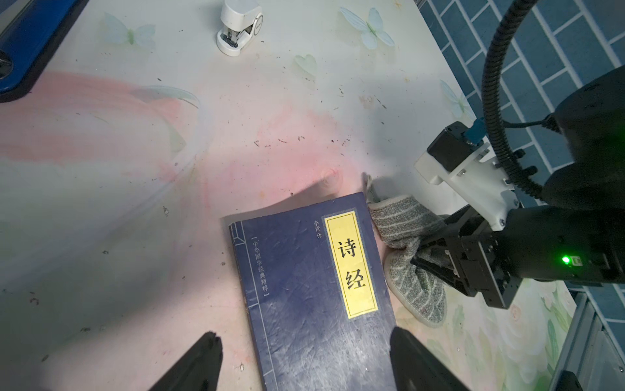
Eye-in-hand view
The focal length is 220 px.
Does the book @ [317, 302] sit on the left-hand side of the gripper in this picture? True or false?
False.
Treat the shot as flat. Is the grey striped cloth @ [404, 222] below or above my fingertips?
In the shot, the grey striped cloth @ [404, 222] is above the fingertips.
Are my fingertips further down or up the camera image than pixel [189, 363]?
In the camera image, the fingertips appear further up.
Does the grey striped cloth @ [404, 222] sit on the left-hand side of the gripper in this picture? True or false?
False.
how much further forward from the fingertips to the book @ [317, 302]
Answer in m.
Around 0.076 m to go.
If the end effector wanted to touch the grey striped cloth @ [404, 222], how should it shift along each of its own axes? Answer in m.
Shift 0.111 m right, 0.036 m down and 0.151 m forward.
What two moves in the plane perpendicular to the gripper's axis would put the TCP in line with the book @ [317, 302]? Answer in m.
To center the book @ [317, 302] on the tool axis, the gripper moves 0.011 m right and 0.069 m down.
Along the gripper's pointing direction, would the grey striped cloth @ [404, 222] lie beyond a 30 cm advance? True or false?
False.
